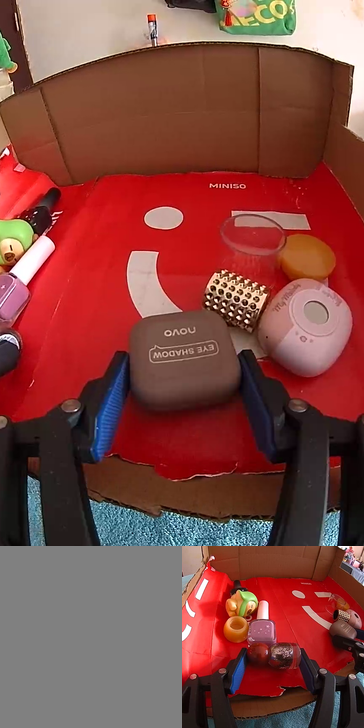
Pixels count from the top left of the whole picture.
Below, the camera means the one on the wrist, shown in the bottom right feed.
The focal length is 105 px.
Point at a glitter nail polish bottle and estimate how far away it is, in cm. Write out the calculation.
Pixel: (283, 655)
Opposite edges: (269, 655), (300, 656)
Size in the image = √((300 − 269)² + (656 − 655)²) = 31 px
Actual size ≈ 3.1 cm
Distance = focal length × actual size ÷ size in the image = 105 × 3.1 ÷ 31 = 10.5 cm
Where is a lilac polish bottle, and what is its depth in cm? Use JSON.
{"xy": [262, 627], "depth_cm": 12.8}
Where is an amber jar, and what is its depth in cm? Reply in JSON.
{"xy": [235, 631], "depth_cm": 12.3}
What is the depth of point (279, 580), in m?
0.255
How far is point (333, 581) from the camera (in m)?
0.273
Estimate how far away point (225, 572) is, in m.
0.211
